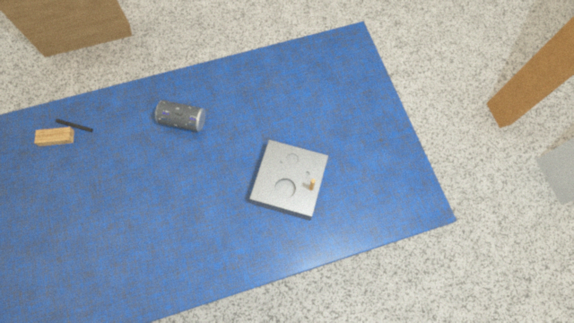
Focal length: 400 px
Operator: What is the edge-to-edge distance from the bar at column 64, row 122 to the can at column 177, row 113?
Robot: Around 18.6 centimetres
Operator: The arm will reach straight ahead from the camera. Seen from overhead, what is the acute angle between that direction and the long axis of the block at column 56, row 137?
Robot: Around 82°
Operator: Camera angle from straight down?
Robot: Around 20°
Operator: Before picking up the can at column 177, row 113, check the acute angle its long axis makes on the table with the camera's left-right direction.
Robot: Around 12°
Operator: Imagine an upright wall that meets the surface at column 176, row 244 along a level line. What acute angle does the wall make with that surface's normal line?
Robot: Around 0°
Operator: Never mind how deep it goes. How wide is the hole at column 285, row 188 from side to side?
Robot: Around 5.5 centimetres
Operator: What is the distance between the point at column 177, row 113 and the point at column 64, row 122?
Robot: Around 33.5 centimetres
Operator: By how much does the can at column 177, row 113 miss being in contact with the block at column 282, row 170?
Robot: Around 19.6 centimetres
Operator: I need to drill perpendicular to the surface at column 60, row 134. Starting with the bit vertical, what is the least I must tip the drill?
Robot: Around 0°
